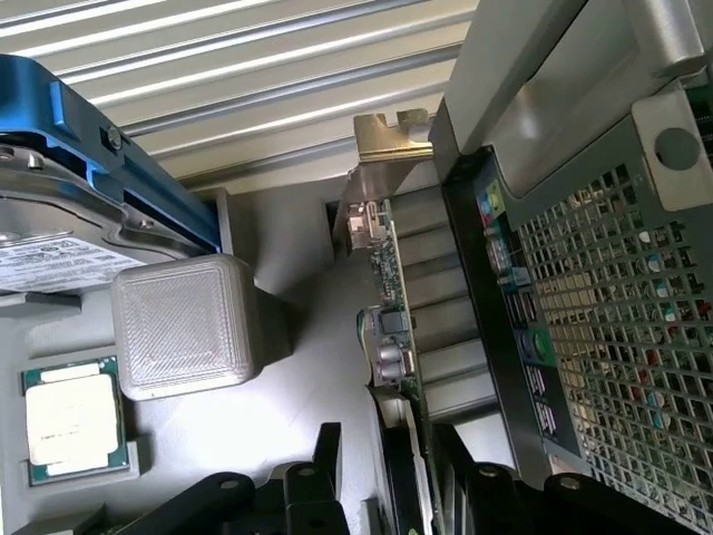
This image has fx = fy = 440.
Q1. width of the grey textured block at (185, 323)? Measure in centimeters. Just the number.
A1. 3.2

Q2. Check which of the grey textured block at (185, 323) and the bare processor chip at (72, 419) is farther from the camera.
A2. bare processor chip

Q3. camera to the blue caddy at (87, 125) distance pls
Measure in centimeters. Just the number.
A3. 11.0

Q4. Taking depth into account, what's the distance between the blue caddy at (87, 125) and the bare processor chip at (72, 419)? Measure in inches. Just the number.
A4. 6.8

